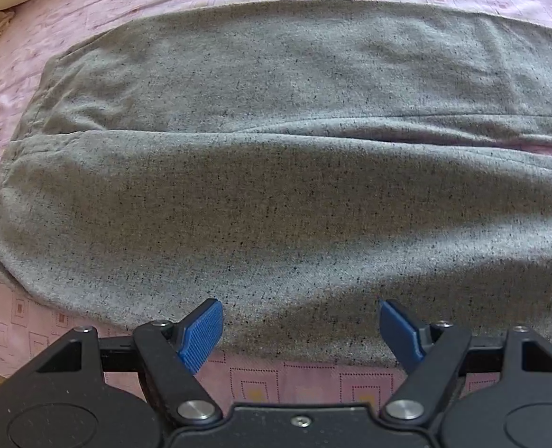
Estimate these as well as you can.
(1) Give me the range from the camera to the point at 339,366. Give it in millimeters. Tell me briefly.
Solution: The camera sees the point at 339,366 at a depth of 229mm.
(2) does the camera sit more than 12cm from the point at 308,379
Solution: yes
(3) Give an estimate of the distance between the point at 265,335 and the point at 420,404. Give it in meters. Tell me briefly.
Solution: Going straight from the point at 265,335 to the point at 420,404 covers 0.187m.
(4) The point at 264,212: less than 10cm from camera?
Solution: no
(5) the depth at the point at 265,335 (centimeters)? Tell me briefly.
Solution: Looking through the camera, the point at 265,335 is about 23.9cm away.
